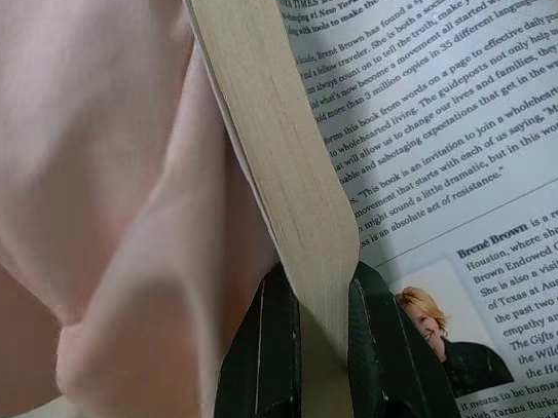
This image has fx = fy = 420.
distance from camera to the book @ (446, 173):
105 millimetres.
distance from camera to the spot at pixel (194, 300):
86 millimetres.
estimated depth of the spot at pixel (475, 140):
104 millimetres.
